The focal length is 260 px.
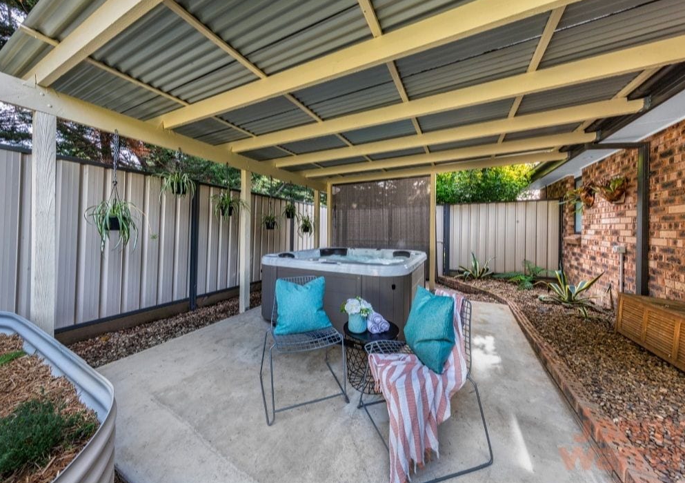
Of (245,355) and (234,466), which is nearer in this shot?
(234,466)

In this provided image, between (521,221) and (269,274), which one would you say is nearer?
(269,274)

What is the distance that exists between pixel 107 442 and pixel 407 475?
1356 mm

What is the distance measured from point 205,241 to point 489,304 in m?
4.81

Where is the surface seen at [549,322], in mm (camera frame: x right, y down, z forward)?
(2549, 993, 3300)

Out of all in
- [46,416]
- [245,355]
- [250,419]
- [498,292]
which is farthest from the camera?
[498,292]

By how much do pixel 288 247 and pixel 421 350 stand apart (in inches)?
197

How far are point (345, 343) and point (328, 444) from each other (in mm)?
1333

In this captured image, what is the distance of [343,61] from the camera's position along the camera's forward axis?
75.3 inches

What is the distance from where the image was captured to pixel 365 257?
5.40 meters

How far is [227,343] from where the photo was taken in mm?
2927

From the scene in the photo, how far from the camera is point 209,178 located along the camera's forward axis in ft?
25.6

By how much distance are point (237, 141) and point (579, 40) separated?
3.83m

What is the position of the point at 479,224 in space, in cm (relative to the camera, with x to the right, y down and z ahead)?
(314, -41, 604)

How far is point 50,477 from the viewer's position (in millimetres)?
929

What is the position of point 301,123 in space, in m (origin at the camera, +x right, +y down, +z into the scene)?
(-0.55, -1.54, 3.28)

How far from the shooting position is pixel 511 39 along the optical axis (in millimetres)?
1824

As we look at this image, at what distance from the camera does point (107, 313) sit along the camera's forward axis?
3.07m

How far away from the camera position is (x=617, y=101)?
263 centimetres

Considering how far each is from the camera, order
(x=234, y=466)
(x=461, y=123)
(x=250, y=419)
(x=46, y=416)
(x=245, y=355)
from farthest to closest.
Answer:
1. (x=461, y=123)
2. (x=245, y=355)
3. (x=250, y=419)
4. (x=234, y=466)
5. (x=46, y=416)

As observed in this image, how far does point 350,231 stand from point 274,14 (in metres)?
4.72

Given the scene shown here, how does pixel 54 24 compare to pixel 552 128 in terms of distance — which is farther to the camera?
pixel 552 128

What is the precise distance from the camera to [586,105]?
9.10 ft
